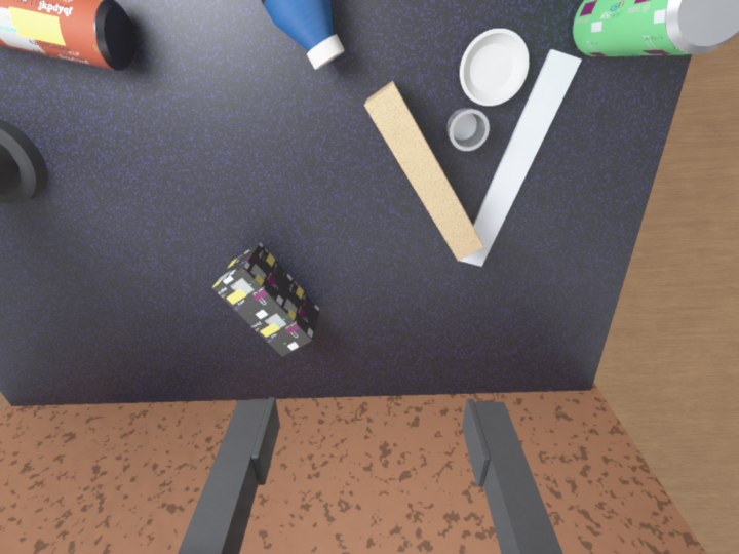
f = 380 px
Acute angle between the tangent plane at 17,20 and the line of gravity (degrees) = 87°
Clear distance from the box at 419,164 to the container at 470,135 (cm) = 2.0 centimeters
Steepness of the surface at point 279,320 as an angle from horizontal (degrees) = 0°
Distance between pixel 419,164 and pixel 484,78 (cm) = 10.7 centimeters
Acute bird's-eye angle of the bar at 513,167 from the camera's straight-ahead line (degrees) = 12°
